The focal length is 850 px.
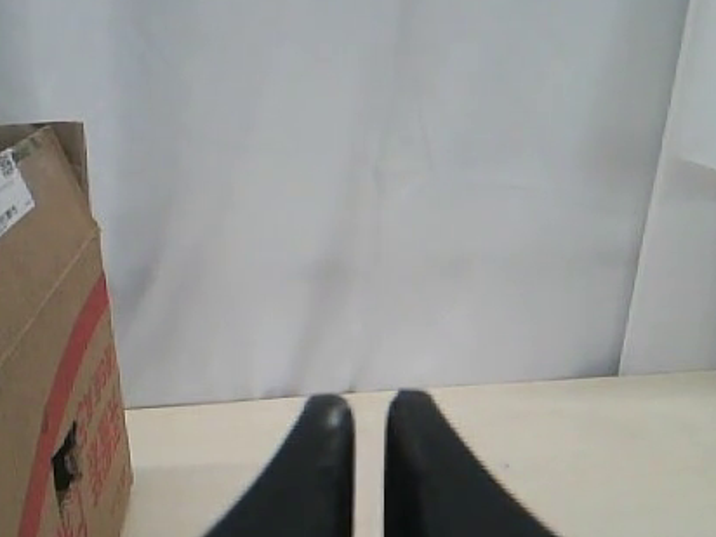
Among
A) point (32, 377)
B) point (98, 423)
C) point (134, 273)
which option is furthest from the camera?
point (134, 273)

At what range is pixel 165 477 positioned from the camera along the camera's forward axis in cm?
59.9

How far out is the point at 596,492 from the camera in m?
0.581

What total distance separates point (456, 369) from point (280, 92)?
28.1cm

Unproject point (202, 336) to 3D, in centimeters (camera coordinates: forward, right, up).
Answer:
(67.3, -12.3, -5.3)

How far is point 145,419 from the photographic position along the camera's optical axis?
0.682 m

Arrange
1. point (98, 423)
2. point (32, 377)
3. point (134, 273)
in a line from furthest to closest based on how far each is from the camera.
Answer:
point (134, 273) → point (98, 423) → point (32, 377)

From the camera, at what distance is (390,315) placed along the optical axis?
2.288ft

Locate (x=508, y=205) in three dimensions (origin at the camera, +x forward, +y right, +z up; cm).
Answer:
(67.6, 11.8, 4.9)

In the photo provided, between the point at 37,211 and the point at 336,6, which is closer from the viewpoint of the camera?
the point at 37,211

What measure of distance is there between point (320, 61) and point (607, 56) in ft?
0.710

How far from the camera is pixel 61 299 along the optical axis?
41.6 centimetres

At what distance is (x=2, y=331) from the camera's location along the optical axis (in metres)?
0.329

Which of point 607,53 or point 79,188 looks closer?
point 79,188

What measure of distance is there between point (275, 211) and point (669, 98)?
12.46 inches

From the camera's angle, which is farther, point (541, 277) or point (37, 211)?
point (541, 277)

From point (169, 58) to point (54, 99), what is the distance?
82 mm

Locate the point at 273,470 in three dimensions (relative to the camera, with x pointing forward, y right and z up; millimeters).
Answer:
(92, -9, -22)

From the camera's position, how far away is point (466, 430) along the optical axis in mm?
665

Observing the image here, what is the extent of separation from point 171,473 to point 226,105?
0.862 feet

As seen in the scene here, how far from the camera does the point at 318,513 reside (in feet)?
0.271

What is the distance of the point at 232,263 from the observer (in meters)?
0.652

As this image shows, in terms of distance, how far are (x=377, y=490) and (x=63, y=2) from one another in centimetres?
38.2
